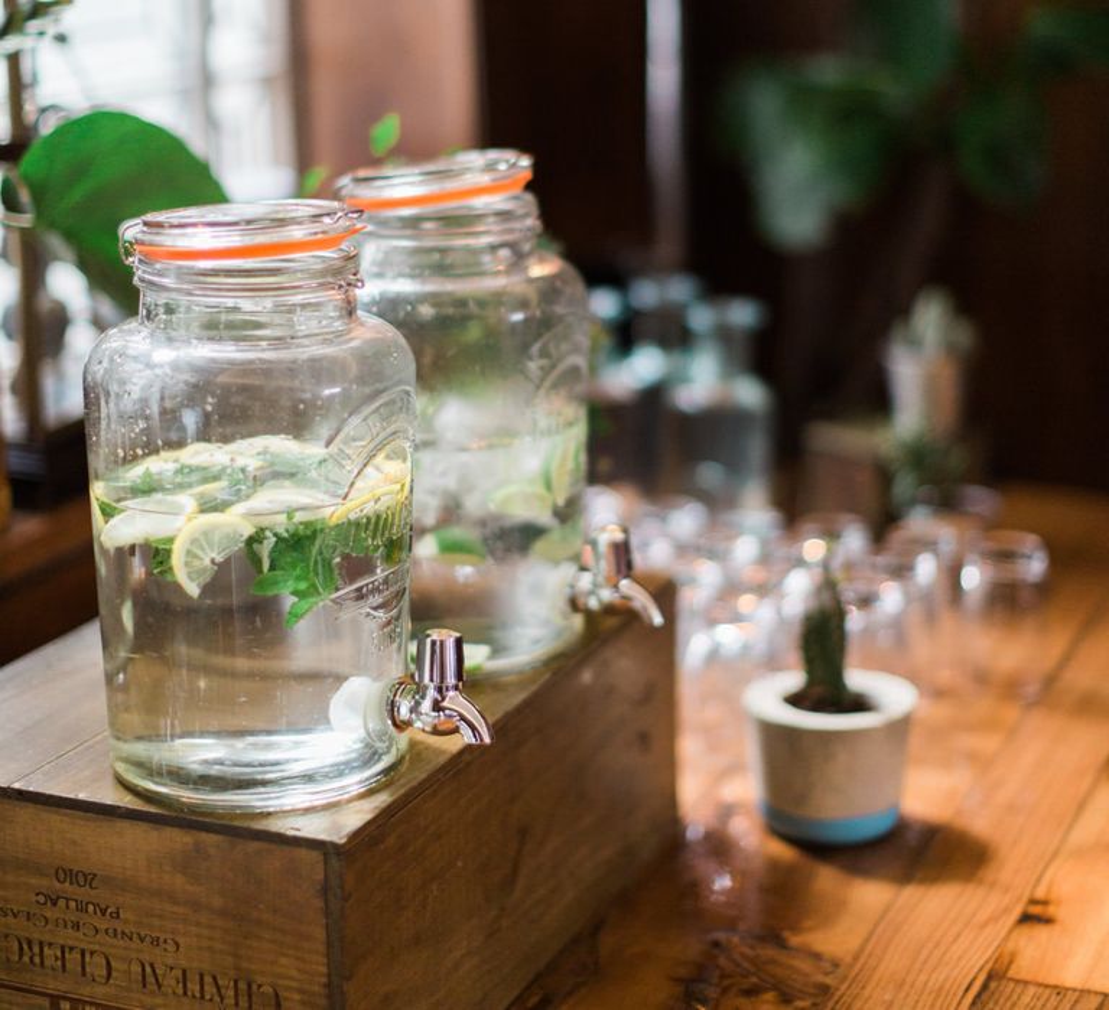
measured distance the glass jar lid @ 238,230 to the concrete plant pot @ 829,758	0.55 m
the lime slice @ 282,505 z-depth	1.33 m
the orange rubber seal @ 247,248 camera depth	1.33 m
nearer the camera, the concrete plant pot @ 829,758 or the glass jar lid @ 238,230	The glass jar lid
